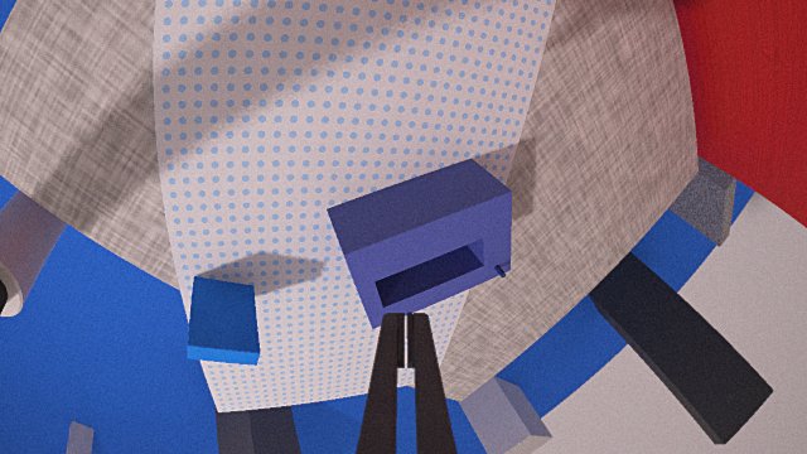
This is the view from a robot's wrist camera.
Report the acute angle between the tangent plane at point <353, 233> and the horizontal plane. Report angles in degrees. 90°
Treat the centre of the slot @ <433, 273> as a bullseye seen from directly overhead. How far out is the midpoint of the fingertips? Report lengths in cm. 14.8 cm
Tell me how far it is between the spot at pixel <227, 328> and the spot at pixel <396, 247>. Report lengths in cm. 16.6 cm
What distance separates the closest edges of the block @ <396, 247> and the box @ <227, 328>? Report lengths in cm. 9.9 cm
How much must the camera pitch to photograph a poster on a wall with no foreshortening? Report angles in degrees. 50°
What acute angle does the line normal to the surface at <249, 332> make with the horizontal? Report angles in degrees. 0°
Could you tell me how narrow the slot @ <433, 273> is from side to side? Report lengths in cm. 3.6 cm
